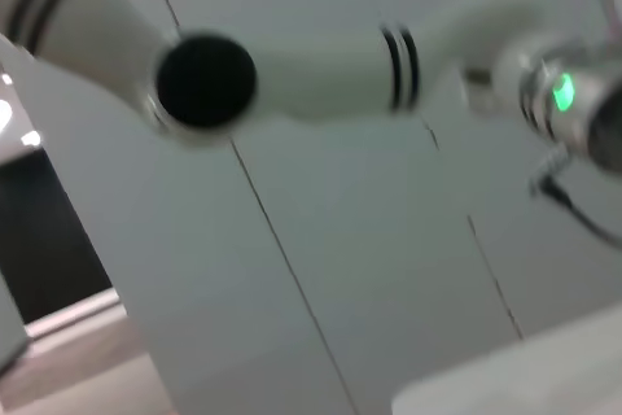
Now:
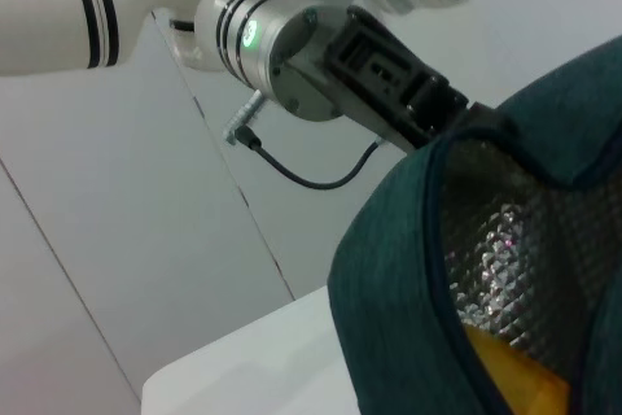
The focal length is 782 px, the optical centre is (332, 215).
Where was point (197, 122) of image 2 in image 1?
[432, 148]
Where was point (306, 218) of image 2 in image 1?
[535, 249]
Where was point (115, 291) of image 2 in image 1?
[343, 305]
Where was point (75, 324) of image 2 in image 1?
[305, 334]
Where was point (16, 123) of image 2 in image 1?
[267, 144]
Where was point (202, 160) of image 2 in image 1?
[434, 185]
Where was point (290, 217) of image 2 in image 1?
[519, 246]
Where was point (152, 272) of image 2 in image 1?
[378, 291]
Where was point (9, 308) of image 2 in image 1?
[249, 312]
